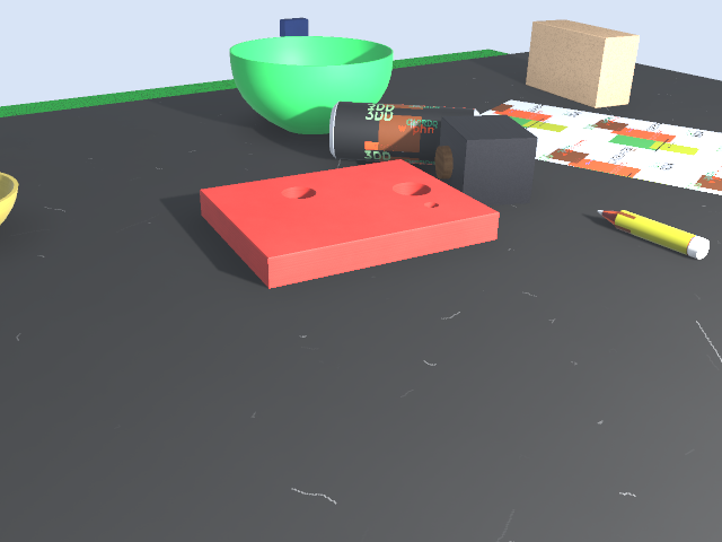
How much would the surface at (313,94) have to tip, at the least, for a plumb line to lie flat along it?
15 degrees
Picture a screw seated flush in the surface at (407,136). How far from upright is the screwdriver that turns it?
78 degrees
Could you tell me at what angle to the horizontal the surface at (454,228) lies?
89 degrees
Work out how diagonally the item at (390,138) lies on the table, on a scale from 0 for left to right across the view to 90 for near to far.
8 degrees
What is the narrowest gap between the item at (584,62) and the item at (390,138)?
26.8 cm
